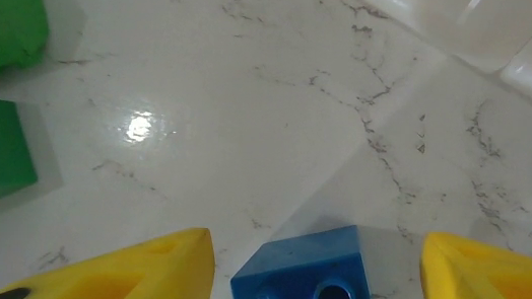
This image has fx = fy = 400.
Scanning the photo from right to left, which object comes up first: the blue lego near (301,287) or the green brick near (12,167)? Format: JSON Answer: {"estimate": "the blue lego"}
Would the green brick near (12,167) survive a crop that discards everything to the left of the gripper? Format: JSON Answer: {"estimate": "no"}
